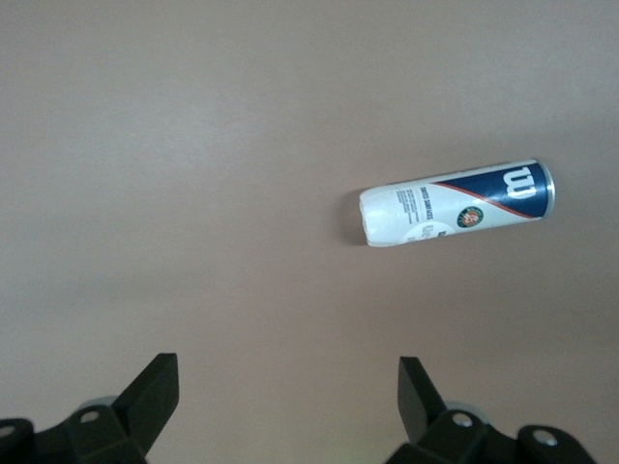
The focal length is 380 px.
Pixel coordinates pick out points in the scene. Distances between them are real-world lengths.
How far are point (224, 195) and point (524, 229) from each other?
40.9cm

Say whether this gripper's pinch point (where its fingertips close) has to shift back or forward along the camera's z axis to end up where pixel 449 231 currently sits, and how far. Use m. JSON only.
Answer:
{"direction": "forward", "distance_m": 0.278}

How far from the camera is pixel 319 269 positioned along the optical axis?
52.9cm

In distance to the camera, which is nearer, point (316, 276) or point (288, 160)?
point (288, 160)

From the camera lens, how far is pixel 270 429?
0.598 m

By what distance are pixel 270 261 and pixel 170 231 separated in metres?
0.146

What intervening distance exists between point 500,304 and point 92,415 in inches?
21.33

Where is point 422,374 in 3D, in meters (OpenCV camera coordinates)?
(0.039, 0.049, 0.133)

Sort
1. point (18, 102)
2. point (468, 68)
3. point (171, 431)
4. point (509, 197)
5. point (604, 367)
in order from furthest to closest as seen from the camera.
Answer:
point (171, 431)
point (604, 367)
point (18, 102)
point (468, 68)
point (509, 197)

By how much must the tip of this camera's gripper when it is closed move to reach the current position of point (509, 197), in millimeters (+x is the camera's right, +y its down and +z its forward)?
(233, -106, 257)

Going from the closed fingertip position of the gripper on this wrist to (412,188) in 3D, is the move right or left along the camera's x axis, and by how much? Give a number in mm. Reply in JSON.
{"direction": "right", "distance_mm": 128}

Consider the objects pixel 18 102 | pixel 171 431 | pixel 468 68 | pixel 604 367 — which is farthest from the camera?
pixel 171 431

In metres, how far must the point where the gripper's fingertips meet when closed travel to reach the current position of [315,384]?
0.442

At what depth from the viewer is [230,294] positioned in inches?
21.40

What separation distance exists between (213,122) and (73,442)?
44.7 cm

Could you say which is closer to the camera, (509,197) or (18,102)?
(509,197)

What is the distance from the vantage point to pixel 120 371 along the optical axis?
58.3 centimetres

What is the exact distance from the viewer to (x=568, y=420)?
22.46 inches

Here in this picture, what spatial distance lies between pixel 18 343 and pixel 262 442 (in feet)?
1.353

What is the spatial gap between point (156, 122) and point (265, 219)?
19.2 cm

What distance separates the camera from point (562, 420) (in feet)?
1.874

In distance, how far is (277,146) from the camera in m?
0.491

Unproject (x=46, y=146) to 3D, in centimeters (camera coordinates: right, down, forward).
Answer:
(-35.9, -12.1, 50.2)

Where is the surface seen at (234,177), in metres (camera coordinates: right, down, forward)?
(-0.105, -0.079, 0.503)

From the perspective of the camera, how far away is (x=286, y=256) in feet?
1.728

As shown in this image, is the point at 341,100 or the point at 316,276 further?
the point at 316,276

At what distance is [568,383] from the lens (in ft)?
1.822
